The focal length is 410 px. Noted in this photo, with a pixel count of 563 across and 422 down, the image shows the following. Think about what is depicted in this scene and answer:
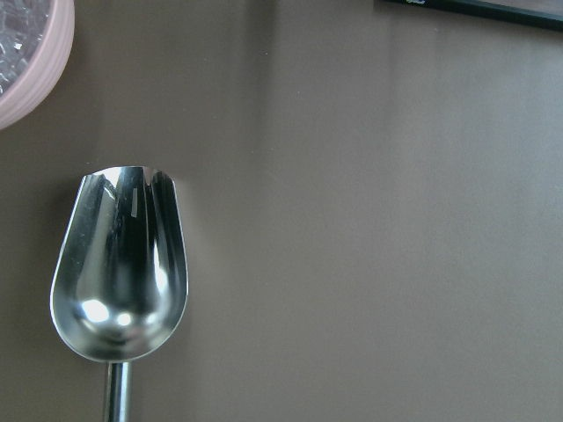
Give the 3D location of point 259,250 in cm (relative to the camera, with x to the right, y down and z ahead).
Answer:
(-2.0, 3.5, 35.0)

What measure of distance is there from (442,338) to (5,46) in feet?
1.36

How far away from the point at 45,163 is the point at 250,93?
7.06 inches

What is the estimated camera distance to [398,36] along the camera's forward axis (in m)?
0.36

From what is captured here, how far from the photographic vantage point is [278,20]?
35.0 centimetres

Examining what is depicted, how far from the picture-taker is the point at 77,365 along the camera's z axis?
13.29 inches

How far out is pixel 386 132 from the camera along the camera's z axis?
1.179ft

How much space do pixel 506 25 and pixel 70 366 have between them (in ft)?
1.59

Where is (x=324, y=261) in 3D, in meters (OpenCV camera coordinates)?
(0.036, 0.045, 0.356)

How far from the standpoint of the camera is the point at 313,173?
0.35 m

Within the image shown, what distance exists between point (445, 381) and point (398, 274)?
107 mm

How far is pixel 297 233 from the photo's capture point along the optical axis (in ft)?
1.16

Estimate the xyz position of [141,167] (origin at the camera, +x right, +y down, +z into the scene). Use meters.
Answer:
(-0.115, -0.034, 0.331)

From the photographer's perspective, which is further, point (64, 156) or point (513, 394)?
point (513, 394)

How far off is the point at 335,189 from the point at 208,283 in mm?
137

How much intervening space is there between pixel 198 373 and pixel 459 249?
254mm

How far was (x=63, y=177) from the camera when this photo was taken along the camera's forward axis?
0.34 metres

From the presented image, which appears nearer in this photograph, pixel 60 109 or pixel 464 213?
pixel 60 109

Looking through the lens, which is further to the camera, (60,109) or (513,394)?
(513,394)

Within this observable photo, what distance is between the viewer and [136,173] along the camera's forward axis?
0.33 meters

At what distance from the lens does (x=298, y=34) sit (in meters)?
0.35
